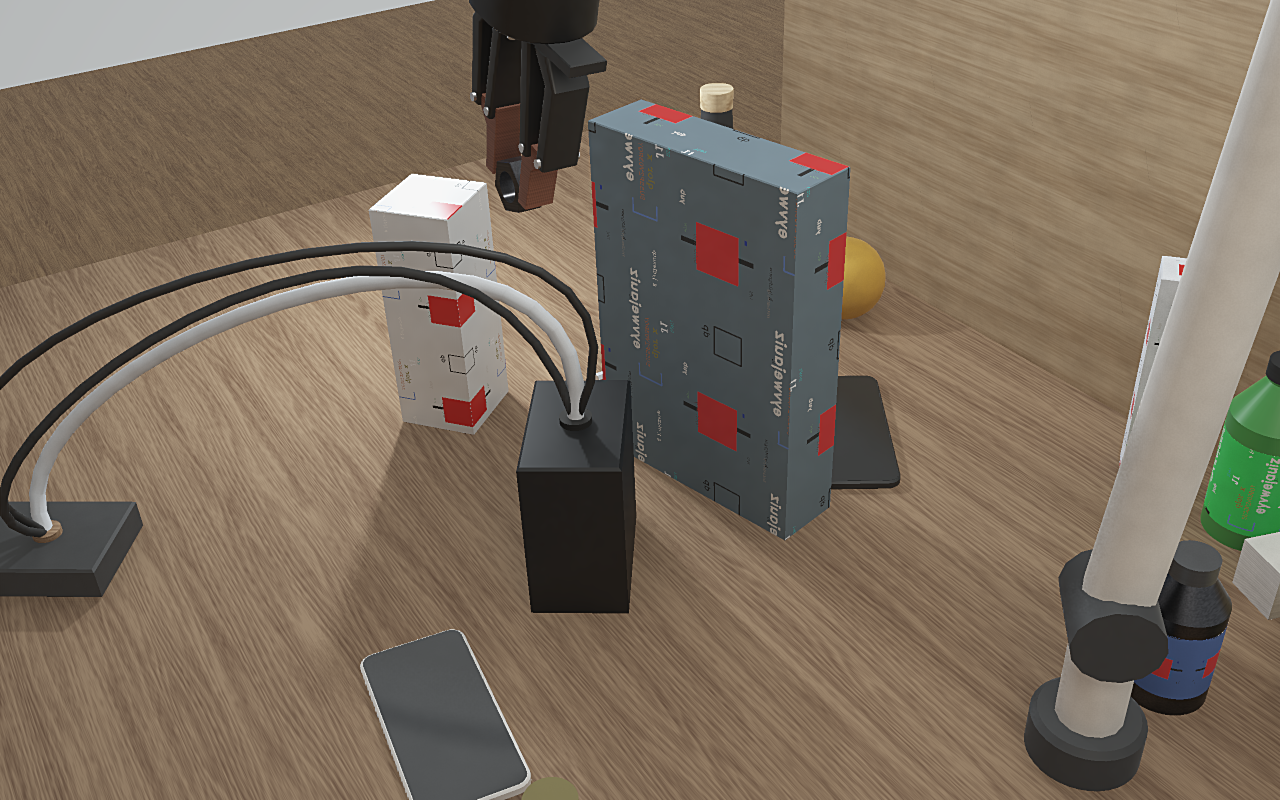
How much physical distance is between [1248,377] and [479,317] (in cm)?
81.2

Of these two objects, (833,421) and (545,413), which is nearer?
(545,413)

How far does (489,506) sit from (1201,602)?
53.2 cm

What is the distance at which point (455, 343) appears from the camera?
3.570 feet

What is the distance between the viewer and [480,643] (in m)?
0.922

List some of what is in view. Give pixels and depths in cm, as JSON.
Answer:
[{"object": "phone", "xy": [443, 721], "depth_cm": 85.1}]

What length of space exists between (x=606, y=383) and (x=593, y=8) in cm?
40.8

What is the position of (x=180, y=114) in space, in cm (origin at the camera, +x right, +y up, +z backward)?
(-155.1, 96.4, -439.1)

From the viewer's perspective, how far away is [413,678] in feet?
2.901

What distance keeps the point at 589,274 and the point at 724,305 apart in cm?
45.9

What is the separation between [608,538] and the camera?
2.959 feet

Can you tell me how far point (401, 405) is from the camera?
1.148m

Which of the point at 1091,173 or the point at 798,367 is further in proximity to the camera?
the point at 1091,173

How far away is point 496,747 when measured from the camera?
0.831 meters

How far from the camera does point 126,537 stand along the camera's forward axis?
1.014 meters

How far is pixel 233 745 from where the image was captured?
851 millimetres

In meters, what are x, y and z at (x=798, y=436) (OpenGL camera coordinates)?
(0.117, -0.027, -0.960)

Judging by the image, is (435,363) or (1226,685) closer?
(1226,685)
